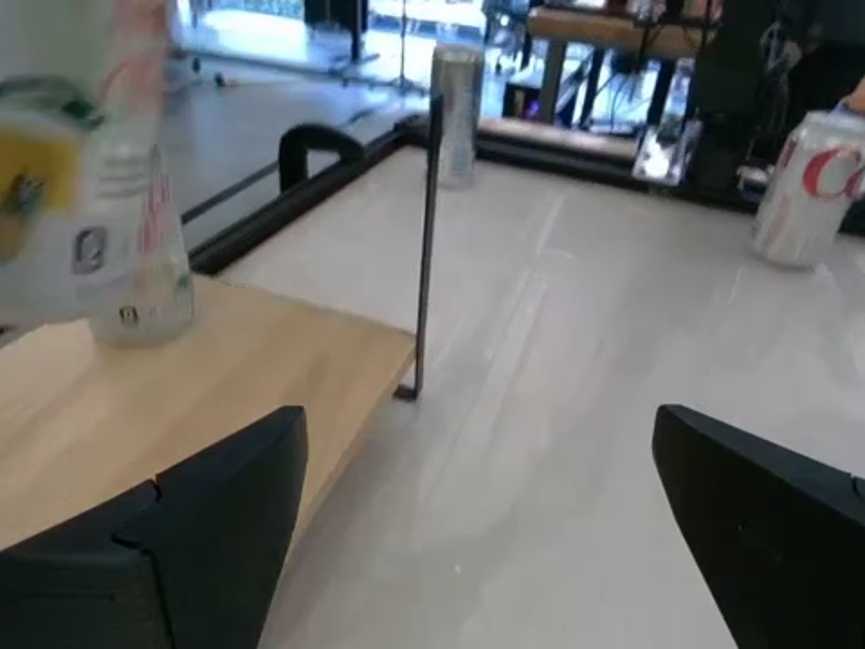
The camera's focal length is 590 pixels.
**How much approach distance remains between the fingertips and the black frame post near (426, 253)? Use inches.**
8.0 in.

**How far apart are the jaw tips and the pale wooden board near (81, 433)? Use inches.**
8.8 in.

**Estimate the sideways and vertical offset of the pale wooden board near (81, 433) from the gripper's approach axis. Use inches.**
Left by 6.5 in, then down by 3.0 in.

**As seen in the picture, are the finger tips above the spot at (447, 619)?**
Yes.

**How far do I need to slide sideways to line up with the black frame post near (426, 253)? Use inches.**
Left by 0.4 in.

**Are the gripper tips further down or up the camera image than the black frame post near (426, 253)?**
Down.

